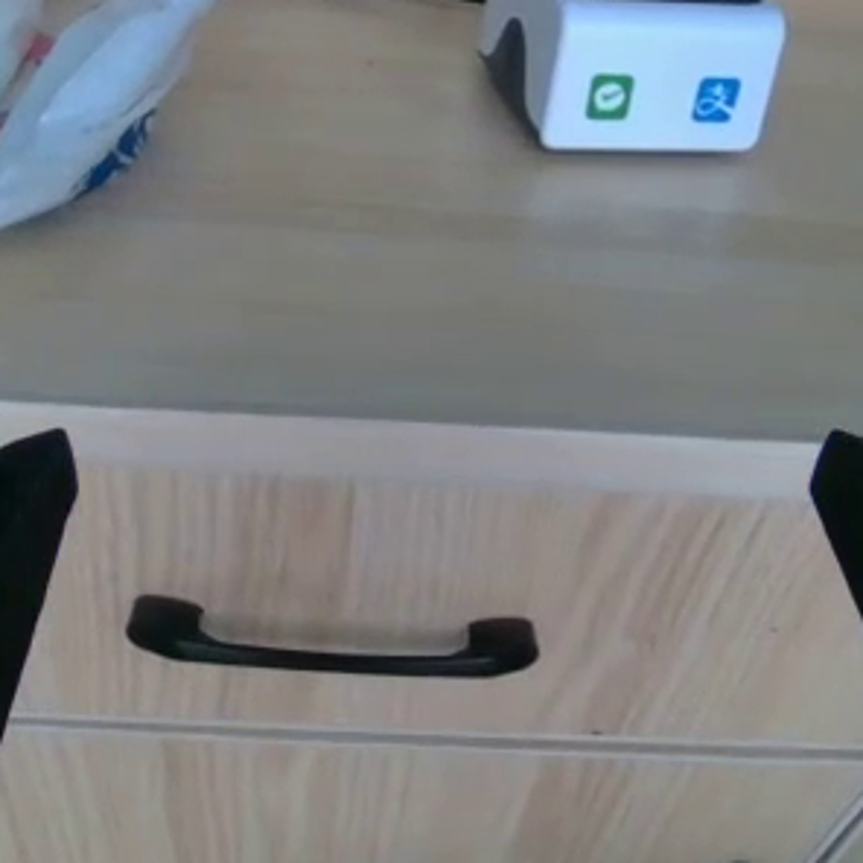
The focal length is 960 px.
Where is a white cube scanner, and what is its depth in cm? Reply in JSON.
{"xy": [631, 45], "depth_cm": 35.8}
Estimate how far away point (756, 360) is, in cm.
28.6
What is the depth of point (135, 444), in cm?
25.6
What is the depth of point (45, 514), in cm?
11.6
